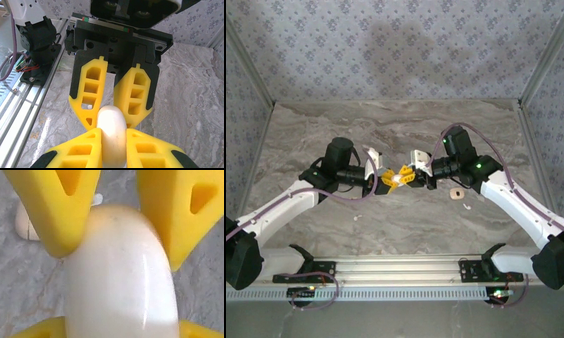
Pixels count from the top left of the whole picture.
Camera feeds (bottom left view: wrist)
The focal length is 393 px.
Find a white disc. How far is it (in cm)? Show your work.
Position in the image: (122, 307)
Endpoints: (65, 321), (178, 319)
Span in the image = √((178 - 65)² + (321 - 319)²) = 113 px
Actual span ≈ 2.0 cm
Depth = focal length × actual span / span in the image = 393 × 2.0 / 113 = 7.0 cm
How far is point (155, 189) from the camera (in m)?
0.087
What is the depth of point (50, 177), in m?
0.069
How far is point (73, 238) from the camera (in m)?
0.073
